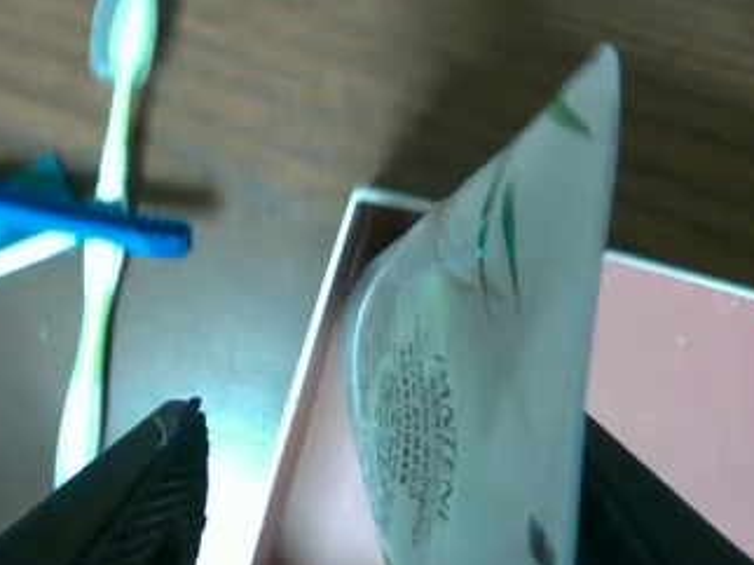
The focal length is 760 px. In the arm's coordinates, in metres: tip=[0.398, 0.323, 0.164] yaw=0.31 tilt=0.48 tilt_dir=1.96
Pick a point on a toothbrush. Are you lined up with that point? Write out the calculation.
Toothbrush: pixel (127, 8)
Where the gripper would land: (390, 315)
Offset right in the picture ~ -0.089 m
Offset up in the picture ~ 0.103 m
Picture right, in the arm's axes = (cos(yaw), sin(yaw)) = (cos(0.31), sin(0.31)) = (0.952, 0.305)
Picture up, in the arm's axes = (-sin(yaw), cos(yaw)) = (-0.305, 0.952)
Move = offset right * picture right + offset up * picture up = -0.089 * (0.952, 0.305) + 0.103 * (-0.305, 0.952) = (-0.116, 0.071) m
New position = tip + move = (0.398, 0.323) + (-0.116, 0.071) = (0.282, 0.394) m
Length of the move = sqrt((-0.116)**2 + 0.071**2) = 0.136 m
Lined up (within 0.02 m)? 0.136 >= 0.02, so no
